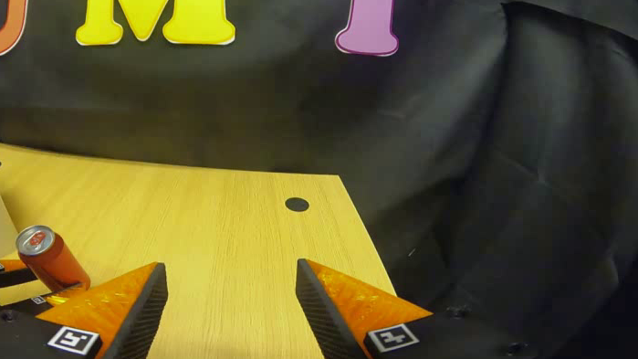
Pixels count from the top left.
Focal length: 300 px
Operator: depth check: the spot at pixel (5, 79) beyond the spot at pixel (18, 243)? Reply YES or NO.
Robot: YES
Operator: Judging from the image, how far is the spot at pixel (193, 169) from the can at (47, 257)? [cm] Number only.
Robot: 50.3
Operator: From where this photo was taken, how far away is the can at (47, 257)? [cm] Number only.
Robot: 20.6
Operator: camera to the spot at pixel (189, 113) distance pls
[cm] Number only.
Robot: 57.6
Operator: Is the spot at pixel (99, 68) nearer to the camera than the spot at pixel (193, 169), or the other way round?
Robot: spot at pixel (99, 68)
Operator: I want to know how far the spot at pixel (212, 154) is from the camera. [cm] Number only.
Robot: 66.7
